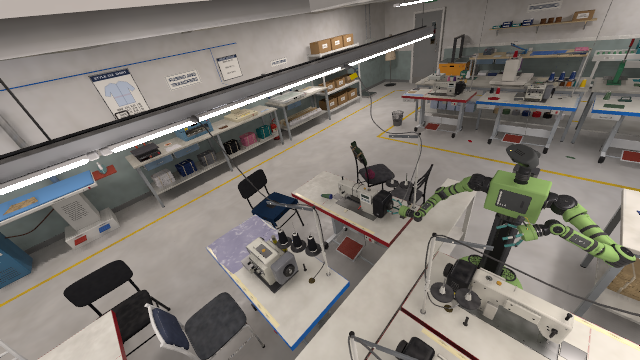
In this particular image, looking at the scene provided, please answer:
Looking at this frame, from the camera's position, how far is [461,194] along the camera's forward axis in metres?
2.208

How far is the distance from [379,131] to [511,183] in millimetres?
4137

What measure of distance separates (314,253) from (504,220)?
54.92 inches

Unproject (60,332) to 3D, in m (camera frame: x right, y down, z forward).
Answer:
(-2.699, 1.586, 2.511)

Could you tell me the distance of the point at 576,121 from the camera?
445.8cm

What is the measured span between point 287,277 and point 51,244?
14.924 ft

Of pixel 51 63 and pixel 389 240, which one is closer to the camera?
pixel 389 240

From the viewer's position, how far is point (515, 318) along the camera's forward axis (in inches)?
51.76

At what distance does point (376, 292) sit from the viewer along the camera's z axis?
1565 millimetres

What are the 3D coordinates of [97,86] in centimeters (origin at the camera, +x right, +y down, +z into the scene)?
(-337.8, -142.0, 366.6)

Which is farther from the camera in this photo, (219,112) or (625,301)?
(625,301)

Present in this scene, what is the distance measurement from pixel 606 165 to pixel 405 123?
3190 millimetres

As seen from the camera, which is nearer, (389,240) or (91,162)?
(389,240)

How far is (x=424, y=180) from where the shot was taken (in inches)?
100.77

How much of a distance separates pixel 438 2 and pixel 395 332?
8489 millimetres

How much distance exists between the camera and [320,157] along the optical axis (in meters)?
4.836

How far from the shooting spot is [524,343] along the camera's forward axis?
47.93 inches

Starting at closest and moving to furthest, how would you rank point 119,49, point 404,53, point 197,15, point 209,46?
point 197,15 → point 119,49 → point 209,46 → point 404,53

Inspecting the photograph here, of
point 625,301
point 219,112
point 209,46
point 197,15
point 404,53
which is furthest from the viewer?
point 404,53

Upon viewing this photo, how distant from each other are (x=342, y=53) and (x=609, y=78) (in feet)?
14.824

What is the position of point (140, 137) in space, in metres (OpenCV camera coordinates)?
(-0.755, -0.179, 1.016)

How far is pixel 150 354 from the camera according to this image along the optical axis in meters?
2.190

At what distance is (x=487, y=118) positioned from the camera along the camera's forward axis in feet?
14.983
